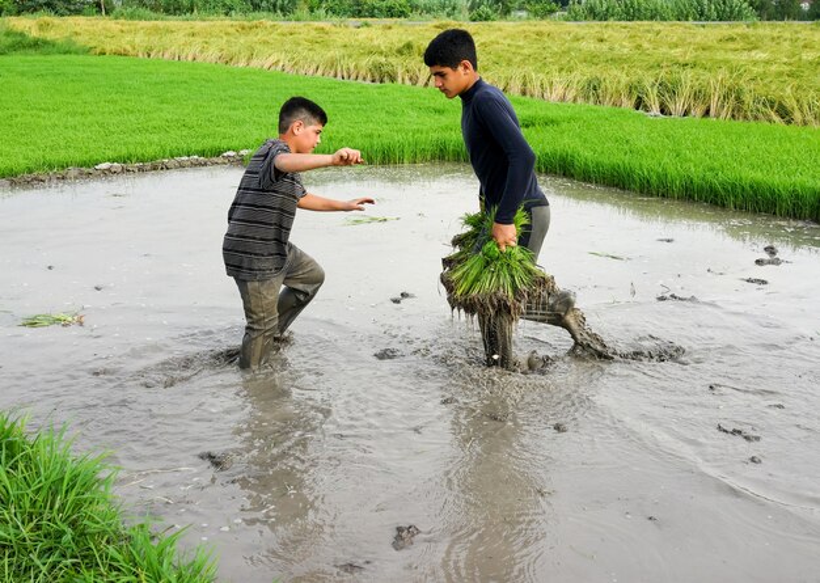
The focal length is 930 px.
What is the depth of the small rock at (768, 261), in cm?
707.8
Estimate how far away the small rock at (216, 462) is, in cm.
399.4
